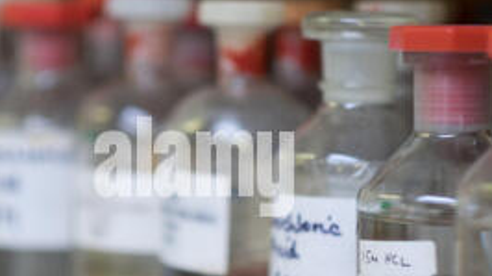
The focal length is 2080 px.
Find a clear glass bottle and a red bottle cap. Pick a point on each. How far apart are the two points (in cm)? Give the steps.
Clear glass bottle: pixel (418, 226), depth ≈ 85.9 cm
Red bottle cap: pixel (441, 39), depth ≈ 84.2 cm
Offset across the image ≈ 7.6 cm
Depth offset = 85.9 − 84.2 = 1.7 cm
Straight-line distance = √(offset across the image² + depth offset²) = √(7.6² + 1.7²) = 7.8 cm
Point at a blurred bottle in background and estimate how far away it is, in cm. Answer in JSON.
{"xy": [333, 197], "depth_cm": 91.1}
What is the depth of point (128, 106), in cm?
107.0
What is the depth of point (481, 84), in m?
0.861
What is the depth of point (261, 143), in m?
0.975
